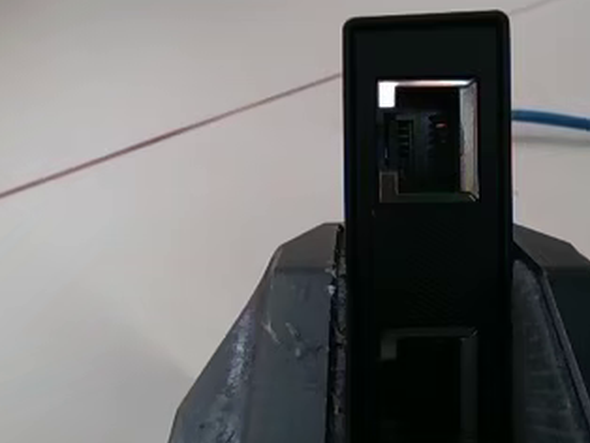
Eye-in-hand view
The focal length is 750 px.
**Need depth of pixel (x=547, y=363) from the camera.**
0.066 meters

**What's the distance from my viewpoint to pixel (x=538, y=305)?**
0.070 meters

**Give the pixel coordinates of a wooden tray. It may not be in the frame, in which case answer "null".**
null

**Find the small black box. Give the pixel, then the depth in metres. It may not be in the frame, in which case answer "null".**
(x=425, y=284), 0.080 meters

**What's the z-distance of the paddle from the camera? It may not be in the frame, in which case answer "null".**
null

